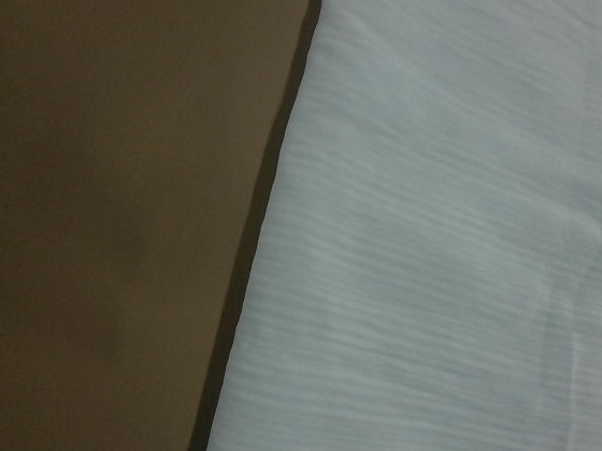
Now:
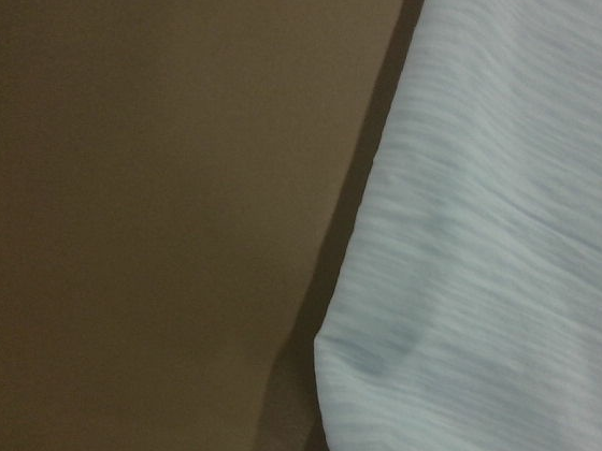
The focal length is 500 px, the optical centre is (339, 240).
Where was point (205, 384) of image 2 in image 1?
out of view
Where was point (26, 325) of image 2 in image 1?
out of view
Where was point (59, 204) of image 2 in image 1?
out of view
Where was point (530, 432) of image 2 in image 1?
out of view
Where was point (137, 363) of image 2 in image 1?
out of view
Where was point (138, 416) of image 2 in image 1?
out of view
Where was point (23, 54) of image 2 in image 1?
out of view
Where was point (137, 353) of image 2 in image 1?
out of view
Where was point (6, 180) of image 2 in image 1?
out of view
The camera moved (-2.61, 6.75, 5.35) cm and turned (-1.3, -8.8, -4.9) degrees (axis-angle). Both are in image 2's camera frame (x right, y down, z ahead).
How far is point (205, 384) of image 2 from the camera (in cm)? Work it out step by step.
In image 1: out of view, so can't triangulate
Estimated depth ≈ 17.0 cm
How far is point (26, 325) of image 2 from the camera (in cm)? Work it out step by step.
In image 1: out of view, so can't triangulate
Estimated depth ≈ 16.1 cm
